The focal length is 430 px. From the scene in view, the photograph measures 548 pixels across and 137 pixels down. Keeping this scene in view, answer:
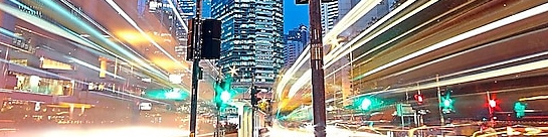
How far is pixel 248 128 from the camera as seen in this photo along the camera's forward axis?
21.5m

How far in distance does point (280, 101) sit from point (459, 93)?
26.8m

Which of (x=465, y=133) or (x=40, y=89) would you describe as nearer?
(x=465, y=133)

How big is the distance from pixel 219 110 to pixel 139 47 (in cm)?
1579

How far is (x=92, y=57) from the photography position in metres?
25.3

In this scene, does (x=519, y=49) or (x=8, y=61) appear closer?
(x=519, y=49)

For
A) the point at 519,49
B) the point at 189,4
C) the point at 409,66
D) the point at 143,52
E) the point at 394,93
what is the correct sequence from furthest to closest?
the point at 189,4
the point at 143,52
the point at 394,93
the point at 409,66
the point at 519,49

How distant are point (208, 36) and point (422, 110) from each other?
746 inches

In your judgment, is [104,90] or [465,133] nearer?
[465,133]

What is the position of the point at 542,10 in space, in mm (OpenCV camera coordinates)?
(7434, -1617, 12291)

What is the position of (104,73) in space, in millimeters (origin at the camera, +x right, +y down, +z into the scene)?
(-10758, 287, 26653)

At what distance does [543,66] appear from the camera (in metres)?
14.2

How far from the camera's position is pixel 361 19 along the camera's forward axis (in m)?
21.7

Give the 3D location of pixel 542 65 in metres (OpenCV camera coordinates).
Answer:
(8.57, -0.09, 14.24)

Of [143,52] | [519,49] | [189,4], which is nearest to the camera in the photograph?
[519,49]

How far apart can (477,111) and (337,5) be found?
10309 millimetres

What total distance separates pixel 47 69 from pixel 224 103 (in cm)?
1717

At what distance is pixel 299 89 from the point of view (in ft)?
98.5

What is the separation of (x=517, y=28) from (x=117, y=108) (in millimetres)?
24395

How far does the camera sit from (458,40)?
16.5 m

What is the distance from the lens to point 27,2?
19.6 m

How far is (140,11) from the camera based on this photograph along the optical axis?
1374 inches

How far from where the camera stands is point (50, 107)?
26.8 metres
